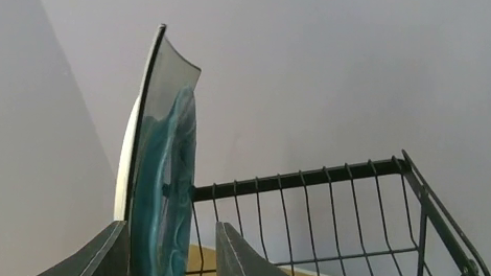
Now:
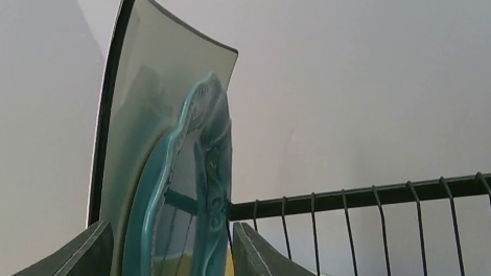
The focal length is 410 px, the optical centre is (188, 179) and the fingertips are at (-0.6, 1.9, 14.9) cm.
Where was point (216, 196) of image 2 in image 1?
[184, 178]
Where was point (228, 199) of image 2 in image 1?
[192, 182]
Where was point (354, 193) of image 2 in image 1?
[287, 177]
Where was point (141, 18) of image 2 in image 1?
[162, 55]
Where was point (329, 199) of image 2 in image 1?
[268, 182]
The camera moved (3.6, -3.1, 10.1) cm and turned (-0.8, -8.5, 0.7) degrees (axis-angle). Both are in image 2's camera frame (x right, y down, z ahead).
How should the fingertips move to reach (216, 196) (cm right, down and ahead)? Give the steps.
In image 1: (184, 178)
Lens distortion: small
Without the rotation = (184, 178) rotated by (0.8, 8.5, -0.7) degrees = (245, 172)
Shift in x = 245 - 216 = 29 px
Pixels from centre = 245 - 188 = 57 px
Depth = (focal length * move right - pixels from centre * move ahead) / shift = (410 * 3.6 - 57 * 10.1) / 29 = (1476 - 575.7) / 29 = 900.3 / 29 = 31.0 cm
Right of the camera = (x - centre x) * depth / focal length = (216 - 188) * 31.0 / 410 = 2.1 cm
Down from the camera = (y - centre y) * depth / focal length = (196 - 179) * 31.0 / 410 = 1.3 cm
Offset = (right, down, depth) - fingertips = (2.1, 1.3, 31.0) - (-0.6, 1.9, 14.9) = (2.7, -0.6, 16.1) cm
Would the fingertips close on that exact spot? no
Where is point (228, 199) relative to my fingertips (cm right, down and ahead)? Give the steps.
In image 1: (192, 182)
Lens distortion: small
Without the rotation = (192, 182) rotated by (0.8, 8.5, -0.7) degrees = (253, 176)
Shift in x = 253 - 228 = 25 px
Pixels from centre = 253 - 188 = 65 px
Depth = (focal length * move right - pixels from centre * move ahead) / shift = (410 * 3.6 - 65 * 10.1) / 25 = (1476 - 656.5) / 25 = 819.5 / 25 = 32.8 cm
Right of the camera = (x - centre x) * depth / focal length = (228 - 188) * 32.8 / 410 = 3.2 cm
Down from the camera = (y - centre y) * depth / focal length = (199 - 179) * 32.8 / 410 = 1.6 cm
Offset = (right, down, depth) - fingertips = (3.2, 1.6, 32.8) - (-0.6, 1.9, 14.9) = (3.8, -0.3, 17.9) cm
Would the fingertips close on that exact spot? no
